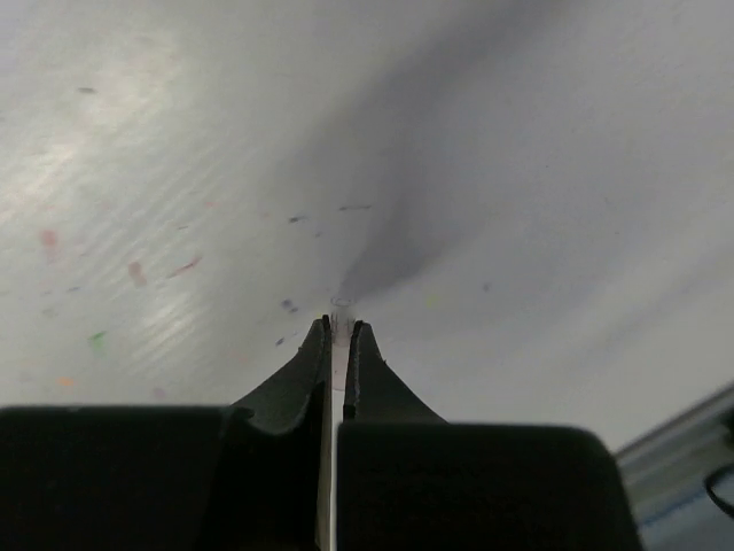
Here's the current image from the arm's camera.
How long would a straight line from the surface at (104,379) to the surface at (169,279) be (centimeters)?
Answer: 5.0 cm
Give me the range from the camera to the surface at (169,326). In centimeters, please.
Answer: 16.0 cm
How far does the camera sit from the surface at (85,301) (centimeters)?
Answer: 15.1 cm
